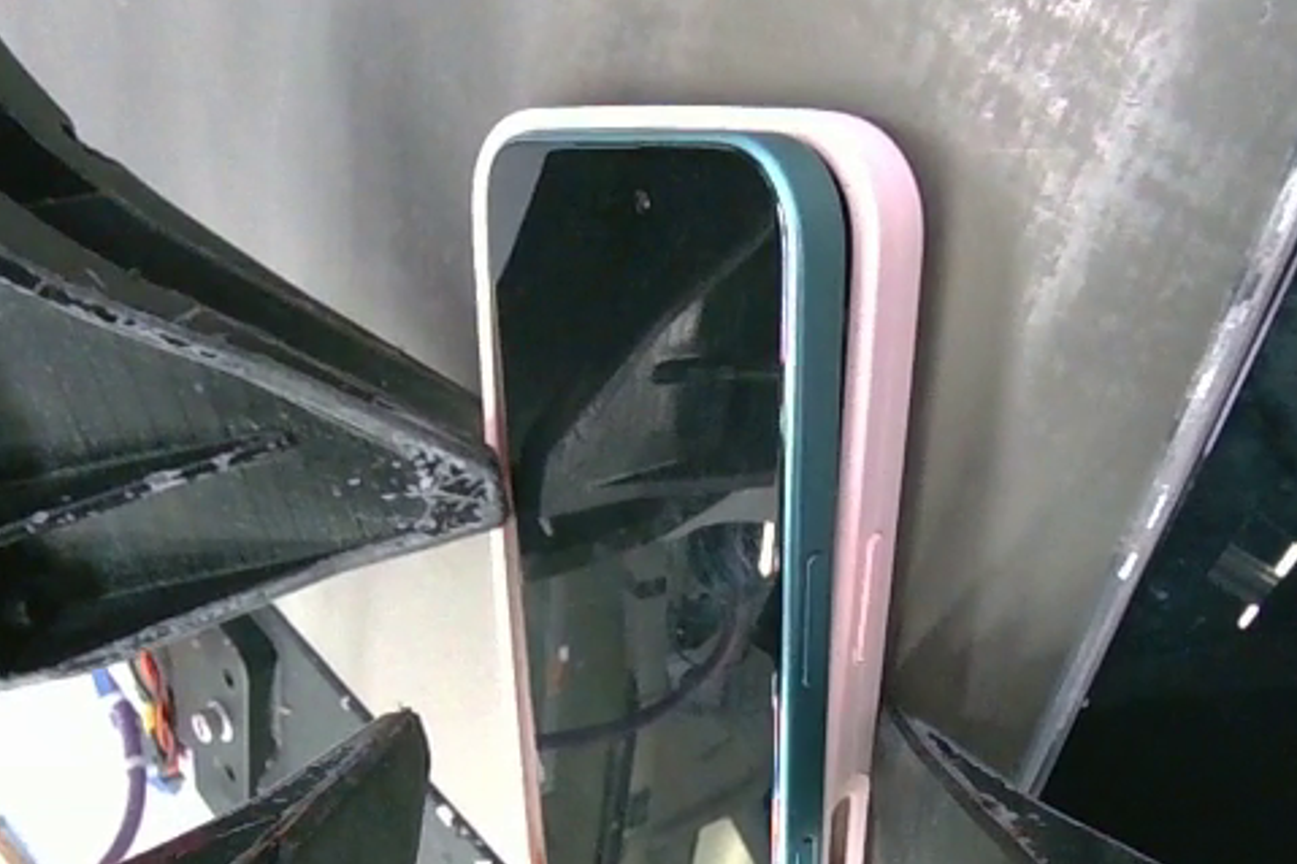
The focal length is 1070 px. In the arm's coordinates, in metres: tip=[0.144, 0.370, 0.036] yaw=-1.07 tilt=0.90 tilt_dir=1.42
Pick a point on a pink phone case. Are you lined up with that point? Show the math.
Pink phone case: at (878, 188)
Where the gripper would land if lowered vertically: (692, 715)
Gap right in the picture ≈ 0.023 m
Gap up in the picture ≈ 0.072 m
Picture right, in the arm's axes = (cos(yaw), sin(yaw)) = (cos(-1.07), sin(-1.07)) = (0.480, -0.877)
Picture up, in the arm's axes = (-sin(yaw), cos(yaw)) = (0.877, 0.480)
Move = gap right × picture right + gap up × picture up = 0.023 × (0.480, -0.877) + 0.072 × (0.877, 0.480) = (0.074, 0.014) m
New position = tip + move = (0.144, 0.370) + (0.074, 0.014) = (0.218, 0.384) m
Length of the move = √(0.074² + 0.014²) = 0.075 m
Lined up (within 0.02 m)? 0.075 ≥ 0.02, so no
